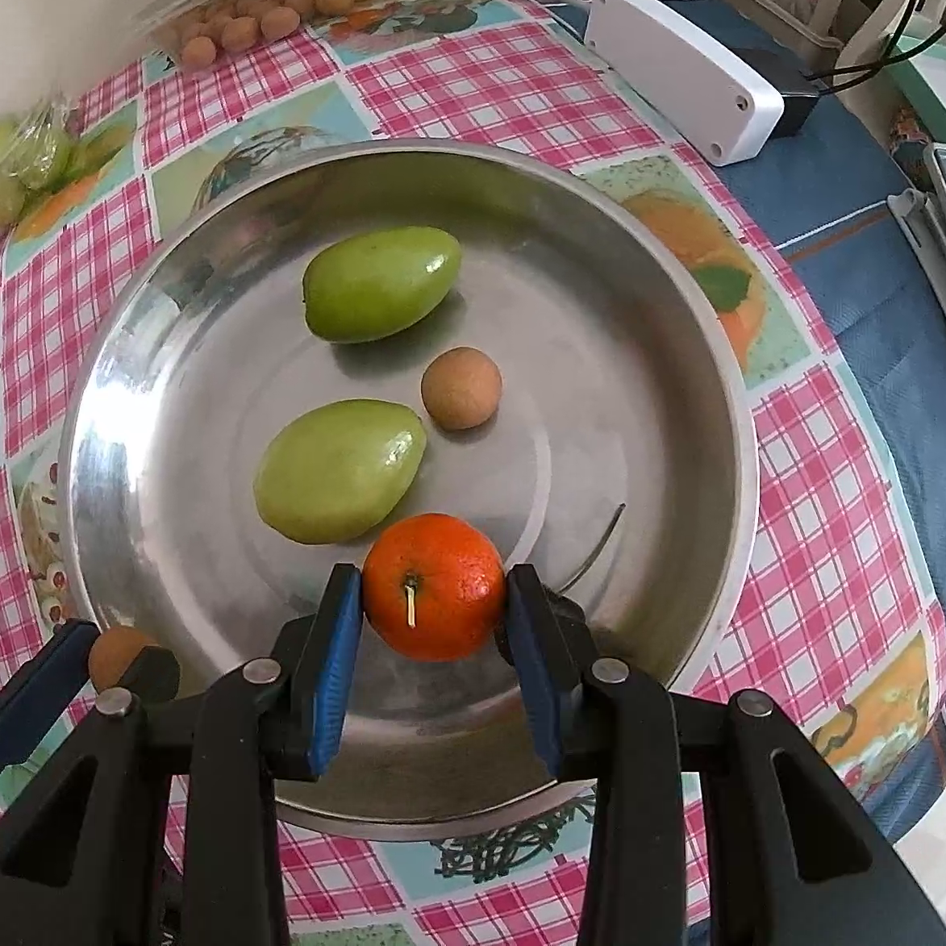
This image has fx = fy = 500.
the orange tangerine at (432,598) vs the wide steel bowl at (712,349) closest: the orange tangerine
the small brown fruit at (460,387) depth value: 144 mm
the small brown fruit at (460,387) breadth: 25 mm
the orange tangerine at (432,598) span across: 33 mm
